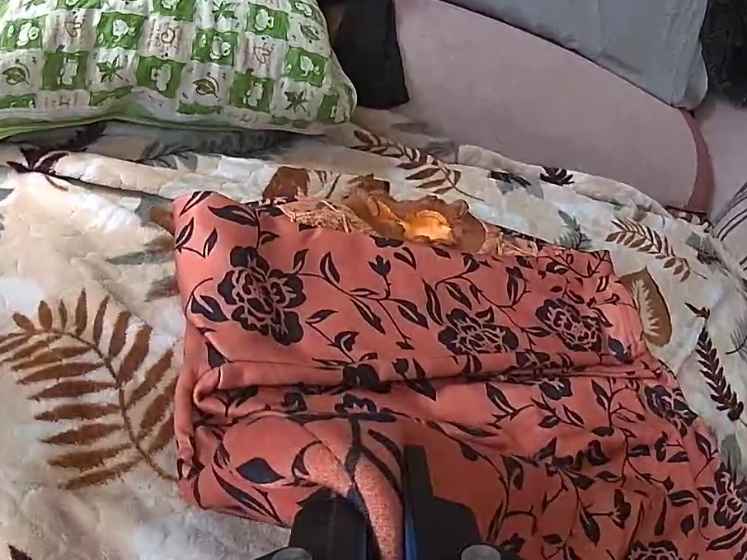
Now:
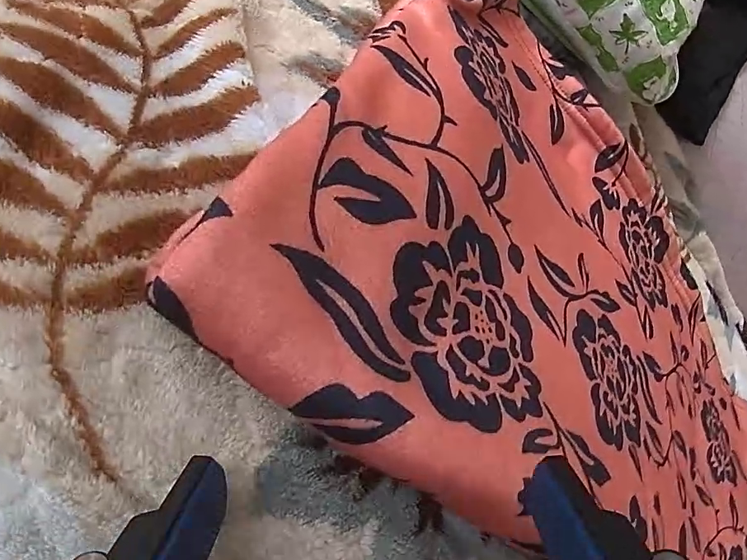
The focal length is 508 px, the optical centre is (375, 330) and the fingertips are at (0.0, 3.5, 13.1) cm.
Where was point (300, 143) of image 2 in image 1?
[186, 334]
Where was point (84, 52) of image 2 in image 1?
[68, 364]
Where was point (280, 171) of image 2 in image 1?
[186, 351]
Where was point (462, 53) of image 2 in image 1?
[229, 210]
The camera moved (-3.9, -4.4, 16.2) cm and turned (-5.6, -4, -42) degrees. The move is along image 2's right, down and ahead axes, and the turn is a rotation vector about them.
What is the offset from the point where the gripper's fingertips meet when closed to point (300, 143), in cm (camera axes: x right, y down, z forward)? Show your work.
Match in image 1: (186, 334)
Lens distortion: too large to triangulate
Estimated depth ≈ 13.4 cm
Right of the camera ≈ -2.1 cm
Down from the camera ≈ -5.2 cm
From the fingertips = (right, down, depth) − fingertips = (-2.1, -5.2, 13.4) − (0.0, 3.5, 13.1) = (-2.1, -8.7, 0.3) cm
Would the fingertips close on that exact spot? no
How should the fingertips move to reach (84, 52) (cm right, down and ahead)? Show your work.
Match in image 1: (68, 364)
Lens distortion: large, but it mostly cancels out here
With the camera's turn undone = (68, 364) rotated by (5.6, 4, 42) degrees = (178, 120)
Parallax in x = 178 − 84 = 94 px
Pixels from centre = 178 − 375 = -197 px
Depth = (focal length × move right − pixels from centre × move ahead) ÷ parallax = (508 × (-3.9) − (-197) × 16.2) ÷ 94 = (-1981.2 − (-3191.4)) ÷ 94 = 1210.2 ÷ 94 = 12.9 cm
Right of the camera ≈ -9.6 cm
Down from the camera ≈ -9.2 cm
From the fingertips = (right, down, depth) − fingertips = (-9.6, -9.2, 12.9) − (0.0, 3.5, 13.1) = (-9.6, -12.7, -0.2) cm
Would the fingertips close on that exact spot? no
